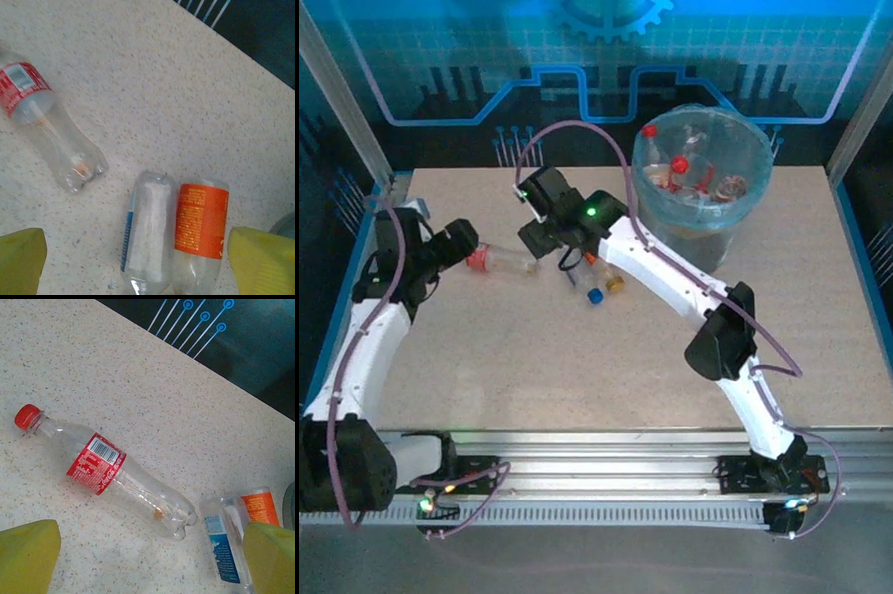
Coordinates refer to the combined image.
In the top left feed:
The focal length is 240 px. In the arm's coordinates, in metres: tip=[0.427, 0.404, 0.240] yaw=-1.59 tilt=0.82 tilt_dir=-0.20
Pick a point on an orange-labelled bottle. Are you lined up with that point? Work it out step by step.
Orange-labelled bottle: pixel (201, 220)
Spot straight below the gripper: (103, 237)
Offset right in the image ~ 0.102 m
Offset up in the image ~ 0.016 m
Image right, in the arm's axes = (cos(yaw), sin(yaw)) = (cos(-1.59), sin(-1.59)) = (-0.019, -1.000)
Image up, in the arm's axes = (-sin(yaw), cos(yaw)) = (1.000, -0.019)
Move = offset right * image right + offset up * image up = 0.102 * (-0.019, -1.000) + 0.016 * (1.000, -0.019) = (0.014, -0.102) m
Target = tip + move = (0.427, 0.404) + (0.014, -0.102) = (0.441, 0.302) m
Distance to move = sqrt(0.014**2 + (-0.102)**2) = 0.103 m
Lined up (within 0.02 m)? 0.103 >= 0.02, so no
